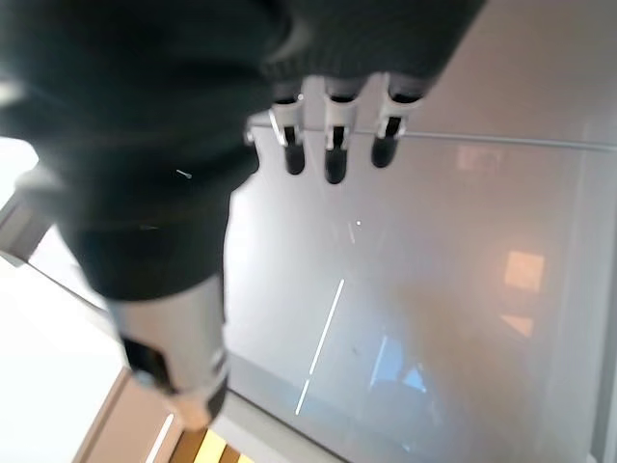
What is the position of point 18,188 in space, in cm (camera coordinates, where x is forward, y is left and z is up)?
(6.2, 5.6, 1.2)

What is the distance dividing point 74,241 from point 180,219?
0.024 metres

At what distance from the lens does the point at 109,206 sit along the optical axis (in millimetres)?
61

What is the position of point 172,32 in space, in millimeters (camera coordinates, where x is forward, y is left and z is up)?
(44, 17, 31)

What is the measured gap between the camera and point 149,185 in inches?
2.39

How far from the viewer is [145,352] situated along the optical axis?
0.295 feet

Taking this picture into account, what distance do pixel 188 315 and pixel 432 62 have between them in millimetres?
89

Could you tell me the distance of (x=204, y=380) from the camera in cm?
10.4

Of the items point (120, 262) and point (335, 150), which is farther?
point (335, 150)

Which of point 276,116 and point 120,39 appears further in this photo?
point 276,116

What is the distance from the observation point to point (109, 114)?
49 millimetres

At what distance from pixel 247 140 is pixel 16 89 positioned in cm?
3.8

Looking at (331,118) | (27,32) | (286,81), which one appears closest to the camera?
(27,32)

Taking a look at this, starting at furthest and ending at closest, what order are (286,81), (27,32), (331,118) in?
(331,118)
(286,81)
(27,32)

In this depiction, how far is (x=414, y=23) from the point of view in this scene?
0.199ft

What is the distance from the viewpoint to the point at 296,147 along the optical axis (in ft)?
0.583

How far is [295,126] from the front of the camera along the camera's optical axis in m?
0.164

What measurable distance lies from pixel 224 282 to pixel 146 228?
0.033m

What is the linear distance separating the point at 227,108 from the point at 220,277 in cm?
4.8

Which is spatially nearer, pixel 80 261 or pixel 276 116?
pixel 80 261

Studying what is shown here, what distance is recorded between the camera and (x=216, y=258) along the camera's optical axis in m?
0.082

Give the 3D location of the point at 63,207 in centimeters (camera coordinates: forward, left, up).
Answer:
(6.1, 4.6, 0.8)

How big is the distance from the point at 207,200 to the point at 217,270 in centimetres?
2.5
